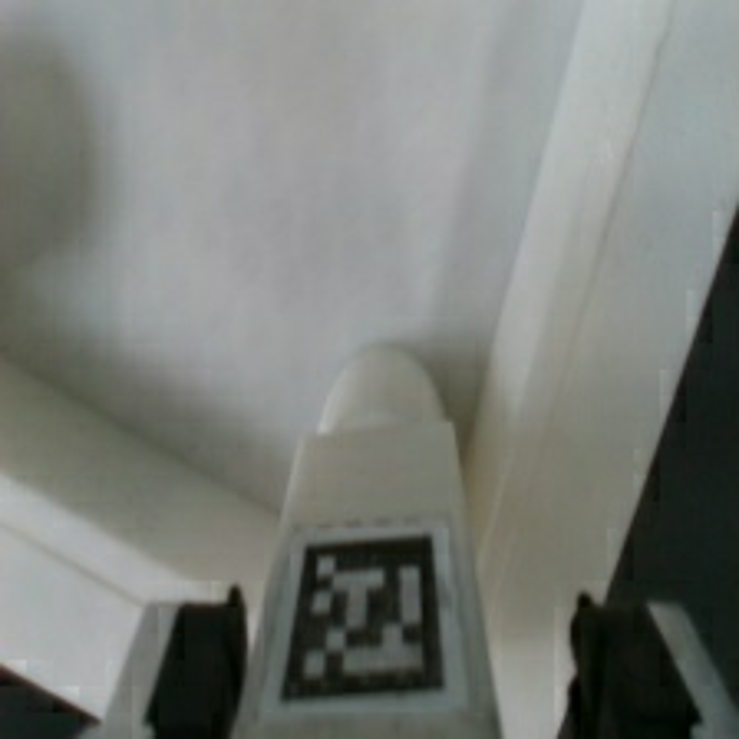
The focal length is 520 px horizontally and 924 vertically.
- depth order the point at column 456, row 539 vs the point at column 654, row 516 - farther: point at column 654, row 516
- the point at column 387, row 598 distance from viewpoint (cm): 7.4
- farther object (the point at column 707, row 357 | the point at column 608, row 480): point at column 707, row 357
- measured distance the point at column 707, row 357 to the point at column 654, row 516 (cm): 2.6
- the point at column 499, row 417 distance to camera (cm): 11.2
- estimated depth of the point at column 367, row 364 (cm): 12.4
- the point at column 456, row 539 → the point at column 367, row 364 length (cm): 4.9
